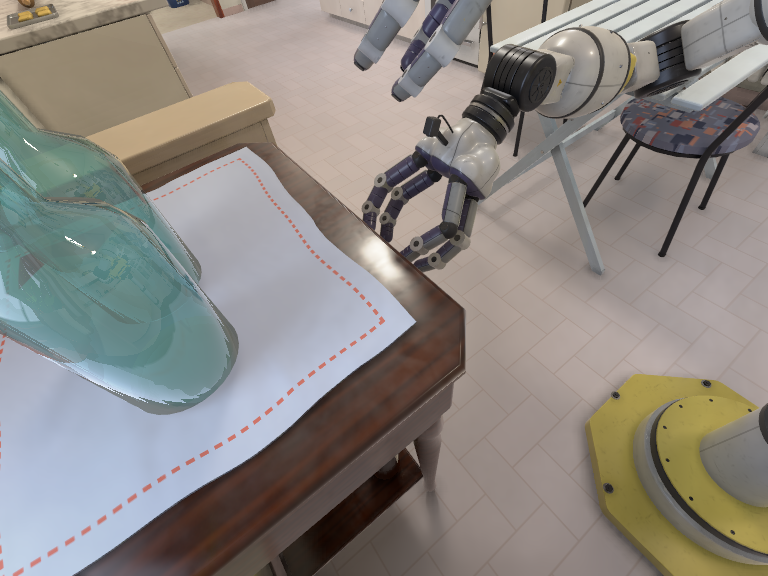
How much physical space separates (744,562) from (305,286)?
3.905 ft

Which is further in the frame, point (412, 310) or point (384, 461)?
point (384, 461)

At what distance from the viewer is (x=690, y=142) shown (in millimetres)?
1178

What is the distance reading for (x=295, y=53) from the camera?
344.9 cm

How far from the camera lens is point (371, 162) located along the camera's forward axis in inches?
83.38

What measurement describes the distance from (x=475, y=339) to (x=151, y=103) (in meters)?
1.740

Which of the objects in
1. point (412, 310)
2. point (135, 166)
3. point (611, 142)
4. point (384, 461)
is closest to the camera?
point (412, 310)

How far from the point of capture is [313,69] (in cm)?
313.9

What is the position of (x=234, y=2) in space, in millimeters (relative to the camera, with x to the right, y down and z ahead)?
(-1943, -3711, 4576)

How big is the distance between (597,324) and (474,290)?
45.7 cm

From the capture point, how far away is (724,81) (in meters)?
0.870

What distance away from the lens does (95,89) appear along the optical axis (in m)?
1.444

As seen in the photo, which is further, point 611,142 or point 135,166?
point 611,142

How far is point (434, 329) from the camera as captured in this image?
366mm

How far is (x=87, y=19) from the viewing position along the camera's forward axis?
1318 millimetres

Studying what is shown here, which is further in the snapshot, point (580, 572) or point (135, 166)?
point (580, 572)

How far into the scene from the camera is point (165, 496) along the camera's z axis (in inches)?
11.52

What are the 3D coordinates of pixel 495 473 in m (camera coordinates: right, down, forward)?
(0.327, 0.545, 1.034)

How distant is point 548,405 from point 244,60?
158.05 inches

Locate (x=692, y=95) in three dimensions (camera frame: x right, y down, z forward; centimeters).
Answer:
(74.2, -46.3, 84.6)

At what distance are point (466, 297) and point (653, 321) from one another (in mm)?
665

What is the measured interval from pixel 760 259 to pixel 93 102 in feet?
9.099

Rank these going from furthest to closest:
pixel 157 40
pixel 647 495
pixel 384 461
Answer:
1. pixel 157 40
2. pixel 647 495
3. pixel 384 461
